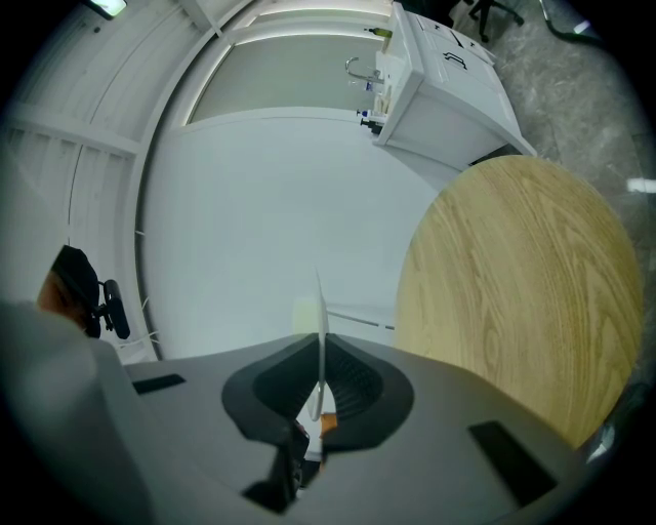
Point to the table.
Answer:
[523,297]

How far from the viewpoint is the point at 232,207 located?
841mm

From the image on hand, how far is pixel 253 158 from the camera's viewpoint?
79.5 centimetres

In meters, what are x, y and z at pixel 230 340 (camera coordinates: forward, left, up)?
(0.977, 0.735, -0.615)

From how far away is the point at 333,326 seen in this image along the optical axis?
3.021 feet

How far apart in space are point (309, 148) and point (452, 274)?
0.918 m

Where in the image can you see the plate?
(319, 309)

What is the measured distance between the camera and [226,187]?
824mm

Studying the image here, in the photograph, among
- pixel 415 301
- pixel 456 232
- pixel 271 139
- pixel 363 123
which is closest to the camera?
pixel 456 232

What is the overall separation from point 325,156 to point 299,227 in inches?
17.00

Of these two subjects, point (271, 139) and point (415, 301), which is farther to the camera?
point (271, 139)

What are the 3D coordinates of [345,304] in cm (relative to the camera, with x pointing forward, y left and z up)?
(89.7, -10.8, -26.6)

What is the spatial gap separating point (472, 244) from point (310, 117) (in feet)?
3.459

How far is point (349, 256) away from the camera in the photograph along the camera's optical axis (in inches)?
33.81

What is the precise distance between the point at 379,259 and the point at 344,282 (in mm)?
237

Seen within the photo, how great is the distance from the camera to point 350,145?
76.7cm

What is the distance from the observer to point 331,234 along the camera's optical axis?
845 mm

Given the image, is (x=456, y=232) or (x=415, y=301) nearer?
(x=456, y=232)

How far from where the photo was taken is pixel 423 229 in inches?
16.26
